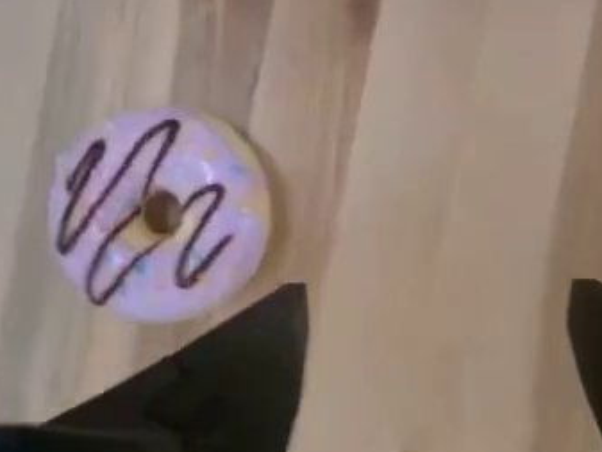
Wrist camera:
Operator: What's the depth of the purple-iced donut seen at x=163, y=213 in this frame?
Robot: I'd say 9.2 in.
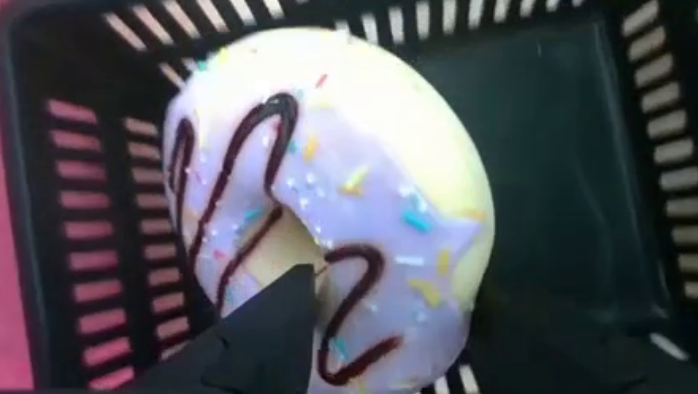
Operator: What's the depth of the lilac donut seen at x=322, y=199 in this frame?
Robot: I'd say 3.7 in.
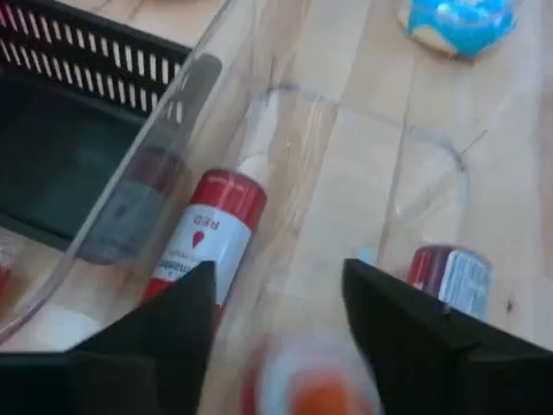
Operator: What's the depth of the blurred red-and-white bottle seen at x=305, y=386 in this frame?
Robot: I'd say 7.0 in.
